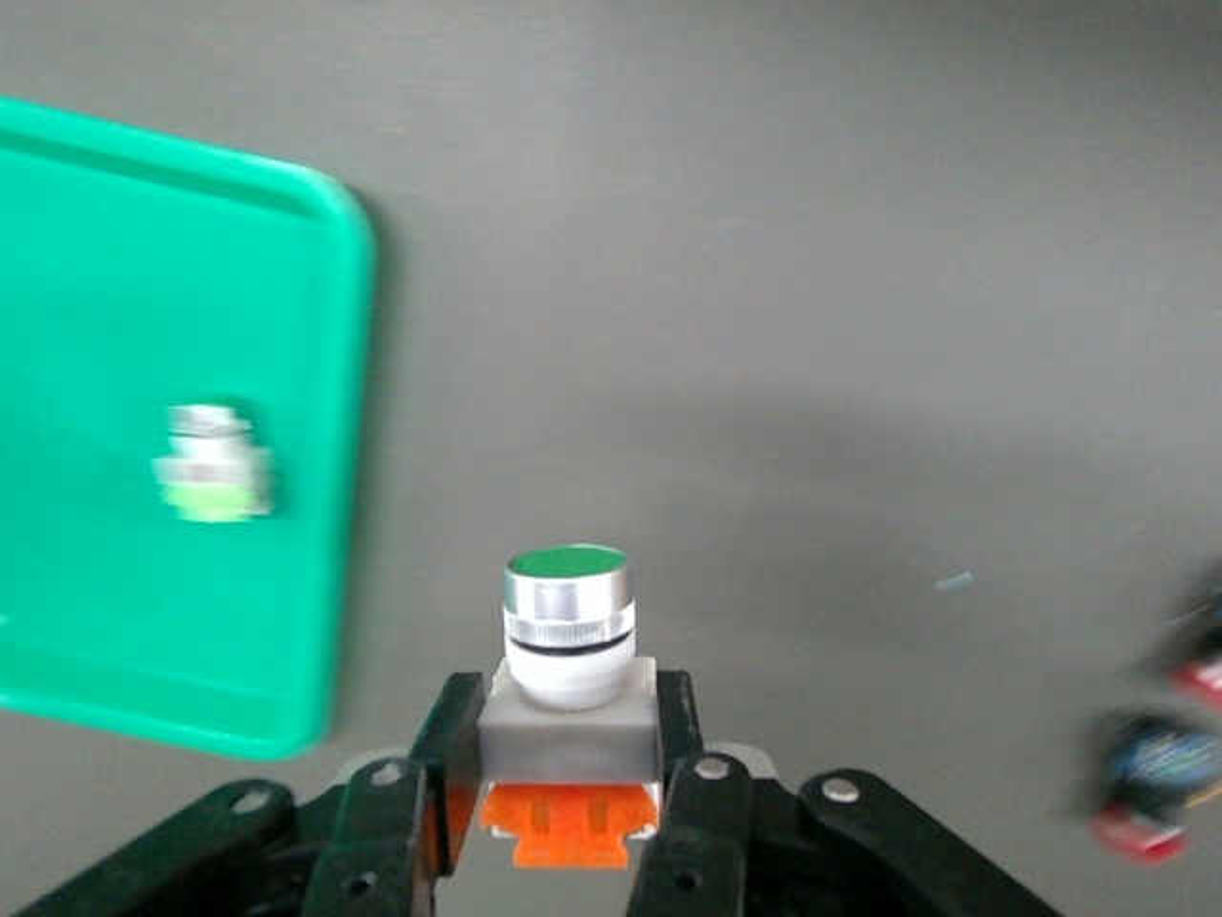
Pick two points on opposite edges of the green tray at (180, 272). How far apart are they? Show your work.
Actual size ≈ 33.0 cm
Edges: (186, 142), (186, 744)
Size in pixels = 744 - 142 = 602 px
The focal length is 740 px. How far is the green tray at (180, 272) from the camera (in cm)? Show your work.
Distance from the camera = focal length × actual size / size in pixels = 740 × 33.0 / 602 = 40.6 cm
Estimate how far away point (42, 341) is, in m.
0.392
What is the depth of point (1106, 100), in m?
0.331
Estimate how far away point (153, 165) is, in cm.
34.5
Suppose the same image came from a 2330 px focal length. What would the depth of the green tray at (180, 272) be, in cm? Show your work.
Distance from the camera = focal length × actual size / size in pixels = 2330 × 33.0 / 602 = 127.7 cm
